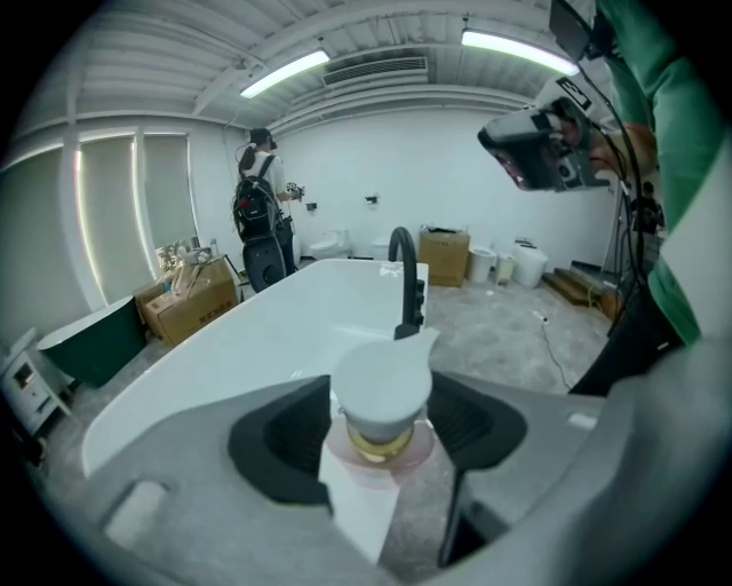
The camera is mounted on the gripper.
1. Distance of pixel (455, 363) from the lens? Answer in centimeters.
105.4 centimeters or so.
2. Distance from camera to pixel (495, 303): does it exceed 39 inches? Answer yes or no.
Yes
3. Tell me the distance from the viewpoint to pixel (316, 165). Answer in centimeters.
It's about 248.7 centimeters away.
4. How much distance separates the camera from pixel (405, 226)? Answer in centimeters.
Estimated at 256.0 centimeters.
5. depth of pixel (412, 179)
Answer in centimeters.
Roughly 222.8 centimeters from the viewpoint.
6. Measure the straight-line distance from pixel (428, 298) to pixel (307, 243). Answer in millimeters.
The distance is about 2551 millimeters.
